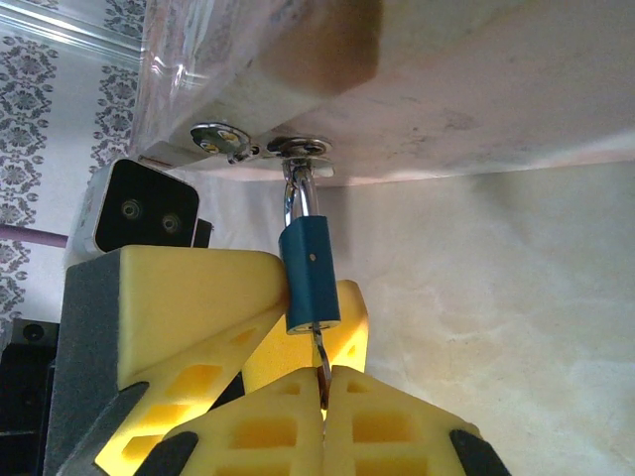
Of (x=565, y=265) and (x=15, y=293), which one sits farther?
(x=15, y=293)

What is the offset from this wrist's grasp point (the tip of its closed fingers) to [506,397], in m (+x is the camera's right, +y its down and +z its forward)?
(0.050, 0.007, 0.011)

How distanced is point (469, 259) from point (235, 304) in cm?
7.3

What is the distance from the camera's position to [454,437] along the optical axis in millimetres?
62

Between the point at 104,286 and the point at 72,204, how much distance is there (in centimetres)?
63.9

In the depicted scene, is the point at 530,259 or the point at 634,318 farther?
the point at 530,259

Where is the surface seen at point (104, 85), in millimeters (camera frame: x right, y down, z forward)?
(-366, -269, 665)

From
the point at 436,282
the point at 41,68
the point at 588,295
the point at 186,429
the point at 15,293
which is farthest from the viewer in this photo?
the point at 41,68

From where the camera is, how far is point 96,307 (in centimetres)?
8.9

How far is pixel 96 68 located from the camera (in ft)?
2.166

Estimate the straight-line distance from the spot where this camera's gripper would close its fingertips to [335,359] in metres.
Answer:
0.019

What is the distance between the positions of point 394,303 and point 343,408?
0.256 feet

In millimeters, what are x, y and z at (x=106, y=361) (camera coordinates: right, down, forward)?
(-43, 24, 79)

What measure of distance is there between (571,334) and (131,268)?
4.05 inches

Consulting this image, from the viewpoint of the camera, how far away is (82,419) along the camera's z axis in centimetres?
8.0

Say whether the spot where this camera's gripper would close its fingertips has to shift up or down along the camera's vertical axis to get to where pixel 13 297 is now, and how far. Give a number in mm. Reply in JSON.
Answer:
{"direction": "down", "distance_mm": 47}

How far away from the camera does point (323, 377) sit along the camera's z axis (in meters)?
0.085

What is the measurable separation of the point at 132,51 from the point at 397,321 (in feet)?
2.391

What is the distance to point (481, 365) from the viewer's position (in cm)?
11.2

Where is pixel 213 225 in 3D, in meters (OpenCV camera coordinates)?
(-0.094, -0.015, 0.354)

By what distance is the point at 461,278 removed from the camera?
0.396 ft

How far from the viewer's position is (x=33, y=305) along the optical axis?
22.91 inches

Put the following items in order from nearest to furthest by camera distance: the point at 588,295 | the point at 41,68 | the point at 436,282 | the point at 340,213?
the point at 588,295, the point at 436,282, the point at 340,213, the point at 41,68

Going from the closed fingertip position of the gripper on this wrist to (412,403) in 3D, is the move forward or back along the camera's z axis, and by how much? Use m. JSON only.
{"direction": "back", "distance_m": 0.020}

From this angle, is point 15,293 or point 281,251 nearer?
point 281,251

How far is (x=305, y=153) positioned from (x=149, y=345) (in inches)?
2.24

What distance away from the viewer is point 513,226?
108 millimetres
